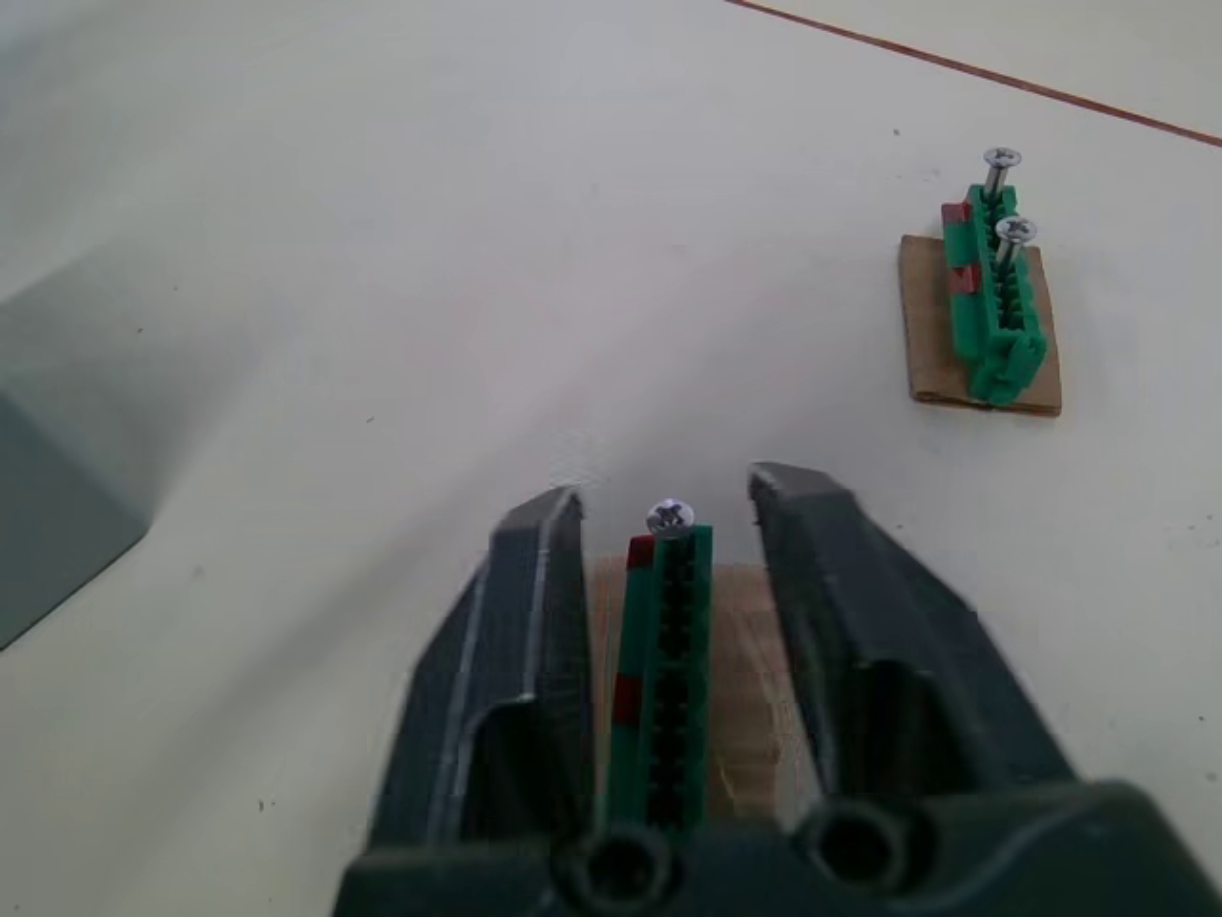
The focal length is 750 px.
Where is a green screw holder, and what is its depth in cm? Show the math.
Location: (659, 648)
Endpoints: (617, 673), (709, 678)
Size in the image = √((709 - 617)² + (678 - 673)²) = 92 px
True size ≈ 1.2 cm
Depth = focal length · true size / size in the image = 750 · 1.2 / 92 = 9.8 cm
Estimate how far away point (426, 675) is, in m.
0.071
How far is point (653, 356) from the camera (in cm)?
14.3
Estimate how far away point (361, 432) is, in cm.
14.2
